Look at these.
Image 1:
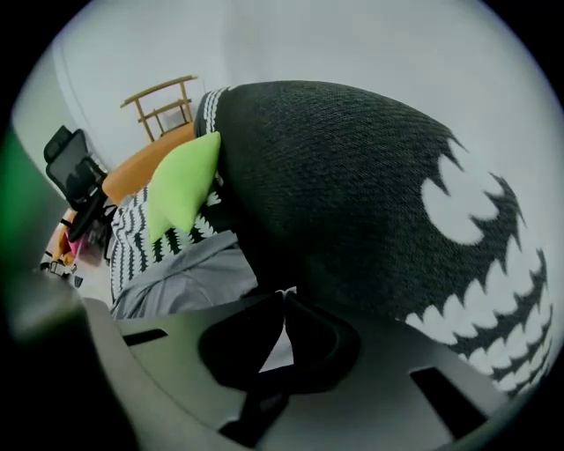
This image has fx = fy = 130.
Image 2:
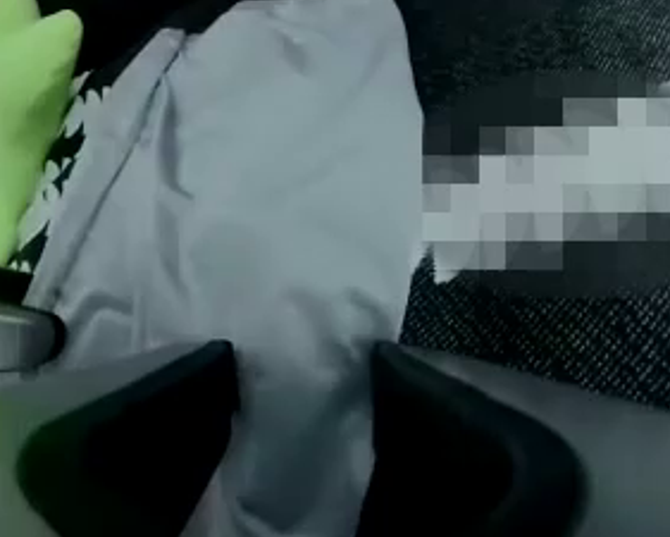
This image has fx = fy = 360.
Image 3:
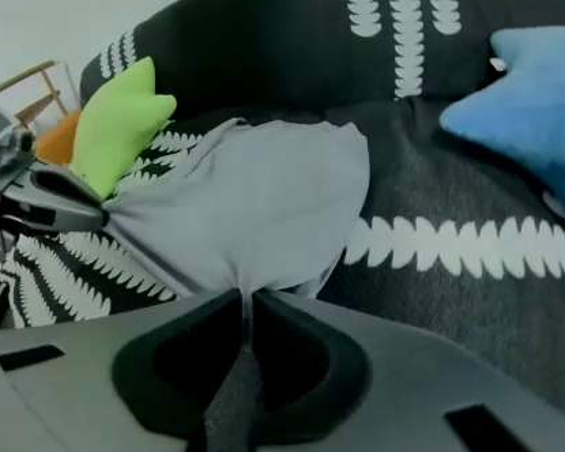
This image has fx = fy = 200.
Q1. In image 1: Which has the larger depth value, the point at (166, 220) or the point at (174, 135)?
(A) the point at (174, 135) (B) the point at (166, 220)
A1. (A)

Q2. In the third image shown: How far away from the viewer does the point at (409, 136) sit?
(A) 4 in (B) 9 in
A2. (B)

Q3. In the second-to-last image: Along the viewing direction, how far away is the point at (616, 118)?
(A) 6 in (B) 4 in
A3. (B)

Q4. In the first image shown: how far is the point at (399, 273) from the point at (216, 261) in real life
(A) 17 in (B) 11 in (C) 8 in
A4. (B)

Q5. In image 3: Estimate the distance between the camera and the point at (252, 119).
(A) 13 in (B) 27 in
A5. (A)

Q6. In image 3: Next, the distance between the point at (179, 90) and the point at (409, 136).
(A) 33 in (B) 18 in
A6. (B)

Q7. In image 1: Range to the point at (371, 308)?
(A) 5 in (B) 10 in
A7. (A)

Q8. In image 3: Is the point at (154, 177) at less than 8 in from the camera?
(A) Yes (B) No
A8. (B)

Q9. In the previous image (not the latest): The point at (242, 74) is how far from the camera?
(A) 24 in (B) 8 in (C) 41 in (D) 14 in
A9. (B)

